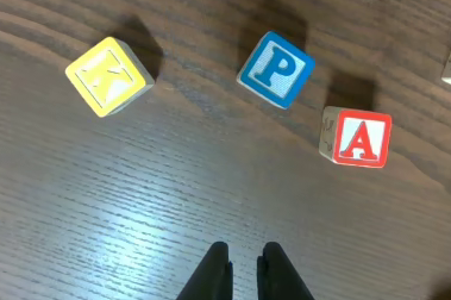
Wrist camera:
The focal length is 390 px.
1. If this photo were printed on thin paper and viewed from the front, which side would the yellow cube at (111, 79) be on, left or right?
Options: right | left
left
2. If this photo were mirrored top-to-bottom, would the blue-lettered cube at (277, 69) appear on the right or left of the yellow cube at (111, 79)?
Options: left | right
right
